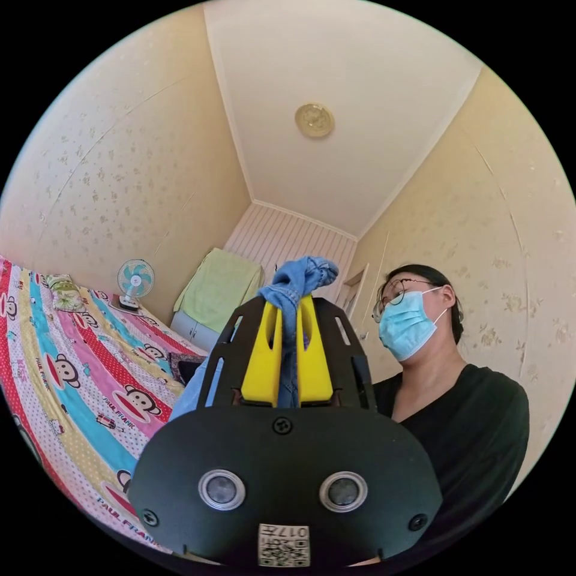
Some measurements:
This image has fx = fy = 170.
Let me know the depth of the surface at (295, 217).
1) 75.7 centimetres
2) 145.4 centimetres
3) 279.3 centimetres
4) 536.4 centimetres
3)
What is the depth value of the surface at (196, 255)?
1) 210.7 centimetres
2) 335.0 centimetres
1)
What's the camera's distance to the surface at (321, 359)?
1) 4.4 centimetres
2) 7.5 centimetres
2)
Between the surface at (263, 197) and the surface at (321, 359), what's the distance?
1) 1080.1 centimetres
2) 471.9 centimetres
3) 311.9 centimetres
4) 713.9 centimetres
3)
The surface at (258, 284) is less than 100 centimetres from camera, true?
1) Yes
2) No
2)
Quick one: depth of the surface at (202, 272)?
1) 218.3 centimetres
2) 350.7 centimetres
1)
